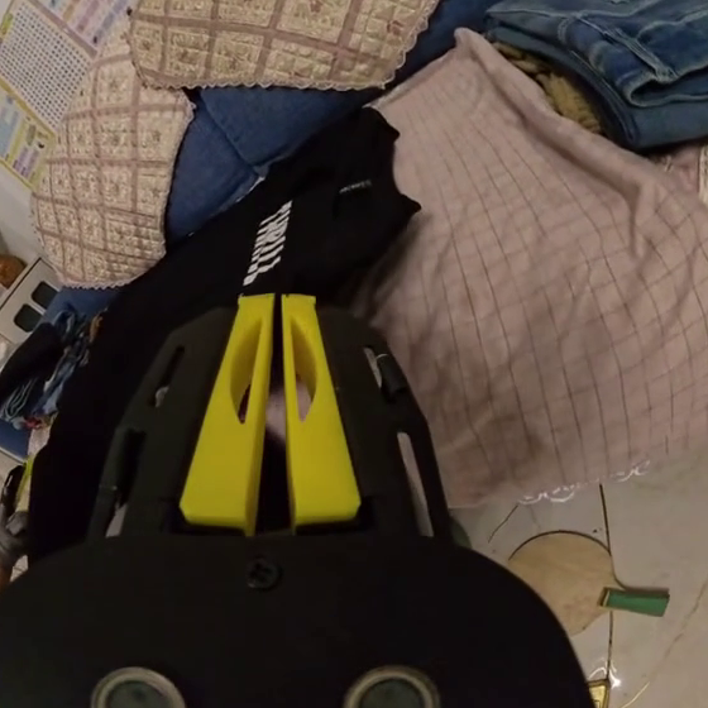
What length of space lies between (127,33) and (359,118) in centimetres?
82.3

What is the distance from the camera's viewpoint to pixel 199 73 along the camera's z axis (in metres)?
0.662

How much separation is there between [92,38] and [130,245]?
963mm

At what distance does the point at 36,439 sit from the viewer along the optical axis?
38.83 inches

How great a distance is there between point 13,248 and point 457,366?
2512 millimetres

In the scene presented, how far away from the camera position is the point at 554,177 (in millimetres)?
289

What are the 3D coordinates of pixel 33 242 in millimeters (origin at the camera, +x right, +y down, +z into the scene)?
(-1862, -604, 1446)

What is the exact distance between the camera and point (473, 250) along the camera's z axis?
12.43 inches

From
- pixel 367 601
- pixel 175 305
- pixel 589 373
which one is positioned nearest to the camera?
pixel 367 601

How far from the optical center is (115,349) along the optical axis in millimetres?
773

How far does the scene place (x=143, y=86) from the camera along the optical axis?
69.7cm

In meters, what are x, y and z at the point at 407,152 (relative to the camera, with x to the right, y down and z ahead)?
(0.090, -0.291, 0.473)

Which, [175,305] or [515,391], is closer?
[515,391]

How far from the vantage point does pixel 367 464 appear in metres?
0.072

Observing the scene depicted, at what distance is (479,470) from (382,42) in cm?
75.3

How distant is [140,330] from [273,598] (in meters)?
0.834

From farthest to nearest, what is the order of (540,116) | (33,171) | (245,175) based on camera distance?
(33,171) > (245,175) > (540,116)

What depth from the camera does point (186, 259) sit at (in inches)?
32.29

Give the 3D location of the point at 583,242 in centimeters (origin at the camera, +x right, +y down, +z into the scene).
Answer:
(18.8, -8.0, 24.9)

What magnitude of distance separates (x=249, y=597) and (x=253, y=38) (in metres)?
0.924

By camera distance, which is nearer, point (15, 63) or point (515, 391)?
point (515, 391)

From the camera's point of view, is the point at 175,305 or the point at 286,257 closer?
the point at 286,257

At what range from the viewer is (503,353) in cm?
27.1
